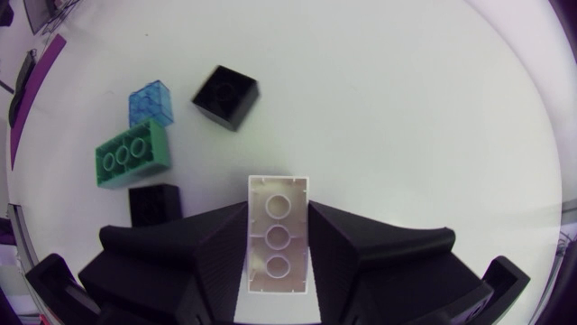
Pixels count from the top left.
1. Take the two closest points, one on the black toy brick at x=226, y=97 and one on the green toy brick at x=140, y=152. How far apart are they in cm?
2.9 cm
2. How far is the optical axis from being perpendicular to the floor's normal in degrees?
78 deg
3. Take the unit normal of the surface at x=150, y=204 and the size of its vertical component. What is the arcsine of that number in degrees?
89 deg
